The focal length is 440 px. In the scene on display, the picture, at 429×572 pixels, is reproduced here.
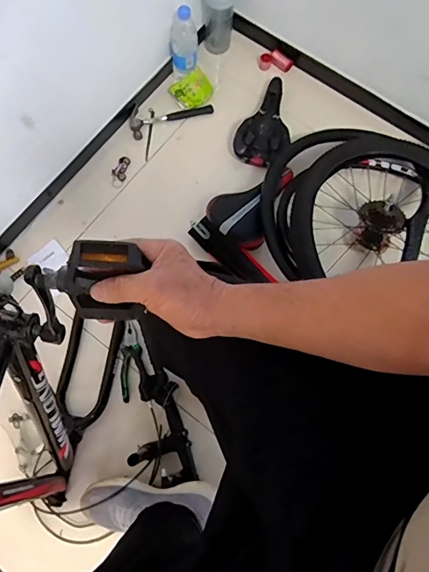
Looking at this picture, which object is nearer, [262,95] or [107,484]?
[107,484]

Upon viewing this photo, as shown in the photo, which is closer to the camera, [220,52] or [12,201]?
[12,201]

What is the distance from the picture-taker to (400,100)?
1172 millimetres

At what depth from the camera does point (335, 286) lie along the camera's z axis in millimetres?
377

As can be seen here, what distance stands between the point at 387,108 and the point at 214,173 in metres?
0.487

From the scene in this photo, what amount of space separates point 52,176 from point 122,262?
0.784 meters

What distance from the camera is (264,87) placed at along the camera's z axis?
4.156ft

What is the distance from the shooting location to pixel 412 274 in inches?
14.17

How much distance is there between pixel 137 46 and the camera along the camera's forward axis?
3.608 ft

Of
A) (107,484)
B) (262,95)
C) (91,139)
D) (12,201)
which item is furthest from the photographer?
(262,95)

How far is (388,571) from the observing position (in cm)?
36.2

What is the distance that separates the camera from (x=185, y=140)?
118.2cm

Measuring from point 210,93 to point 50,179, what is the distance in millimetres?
493

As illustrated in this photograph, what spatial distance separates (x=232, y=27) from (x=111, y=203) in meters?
0.616

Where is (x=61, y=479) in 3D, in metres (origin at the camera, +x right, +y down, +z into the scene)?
(-0.315, 0.397, 0.862)

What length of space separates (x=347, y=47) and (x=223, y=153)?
0.398 m

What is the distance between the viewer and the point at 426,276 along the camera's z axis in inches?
14.00

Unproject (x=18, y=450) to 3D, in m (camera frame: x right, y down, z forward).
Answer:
(-0.433, 0.363, 0.922)

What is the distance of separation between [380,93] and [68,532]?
1294 mm

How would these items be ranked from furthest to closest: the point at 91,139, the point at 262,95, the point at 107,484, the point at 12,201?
the point at 262,95
the point at 91,139
the point at 12,201
the point at 107,484

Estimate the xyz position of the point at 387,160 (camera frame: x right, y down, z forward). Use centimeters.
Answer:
(42.1, -30.6, 112.4)

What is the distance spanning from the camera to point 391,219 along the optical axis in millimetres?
995

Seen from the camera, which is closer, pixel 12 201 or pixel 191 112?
pixel 12 201
